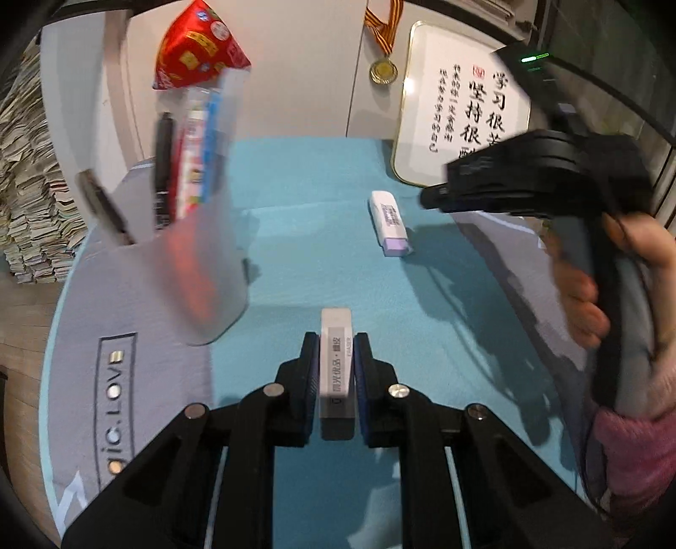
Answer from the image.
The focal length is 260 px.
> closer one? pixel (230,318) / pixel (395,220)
pixel (230,318)
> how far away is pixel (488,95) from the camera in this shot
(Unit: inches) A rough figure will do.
10 inches
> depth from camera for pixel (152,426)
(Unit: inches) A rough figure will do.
4 inches
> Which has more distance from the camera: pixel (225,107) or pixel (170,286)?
pixel (170,286)
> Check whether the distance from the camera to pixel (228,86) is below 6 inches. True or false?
true
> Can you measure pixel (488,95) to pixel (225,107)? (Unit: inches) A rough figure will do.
13 inches
